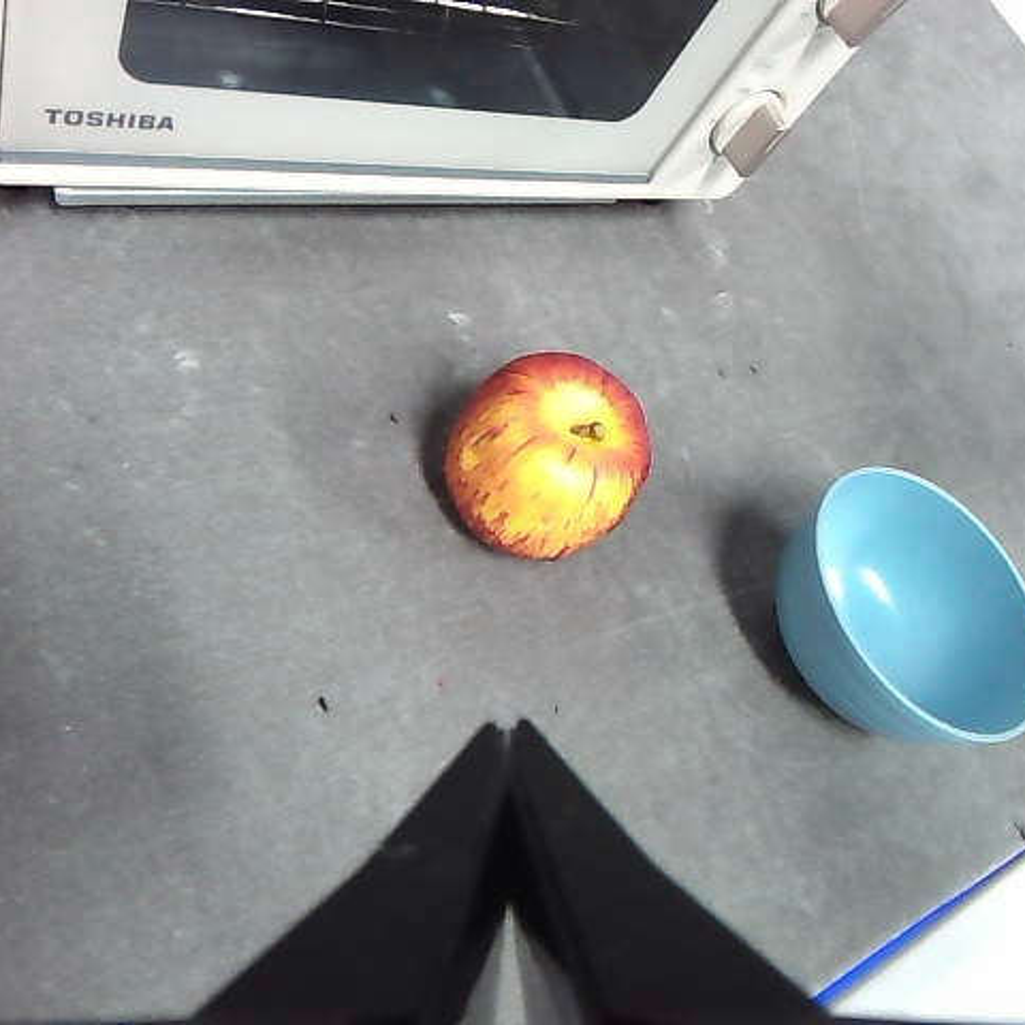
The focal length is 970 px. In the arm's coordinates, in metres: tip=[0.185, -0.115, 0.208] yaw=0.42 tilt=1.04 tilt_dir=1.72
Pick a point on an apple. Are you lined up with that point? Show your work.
Apple: pixel (547, 449)
Going straight down, the gripper lands at: (226, 1008)
Error right in the picture ≈ 0.070 m
Error up in the picture ≈ 0.169 m
Picture right, in the arm's axes = (cos(yaw), sin(yaw)) = (cos(0.42), sin(0.42)) = (0.913, 0.408)
Picture up, in the arm's axes = (-sin(yaw), cos(yaw)) = (-0.408, 0.913)
Move = error right * picture right + error up * picture up = 0.070 * (0.913, 0.408) + 0.169 * (-0.408, 0.913) = (-0.005, 0.183) m
Target = tip + move = (0.185, -0.115) + (-0.005, 0.183) = (0.180, 0.068) m
Length of the move = sqrt((-0.005)^2 + 0.183^2) = 0.183 m
Lined up (within 0.02 m)? 0.183 >= 0.02, so no
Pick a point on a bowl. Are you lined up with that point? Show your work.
Bowl: pixel (908, 618)
Going straight down, the gripper lands at: (226, 1008)
Error right in the picture ≈ 0.287 m
Error up in the picture ≈ 0.181 m
Picture right, in the arm's axes = (cos(yaw), sin(yaw)) = (cos(0.42), sin(0.42)) = (0.913, 0.408)
Picture up, in the arm's axes = (-sin(yaw), cos(yaw)) = (-0.408, 0.913)
Move = error right * picture right + error up * picture up = 0.287 * (0.913, 0.408) + 0.181 * (-0.408, 0.913) = (0.188, 0.282) m
Target = tip + move = (0.185, -0.115) + (0.188, 0.282) = (0.373, 0.167) m
Length of the move = sqrt(0.188^2 + 0.282^2) = 0.339 m
Lined up (within 0.02 m)? 0.339 >= 0.02, so no
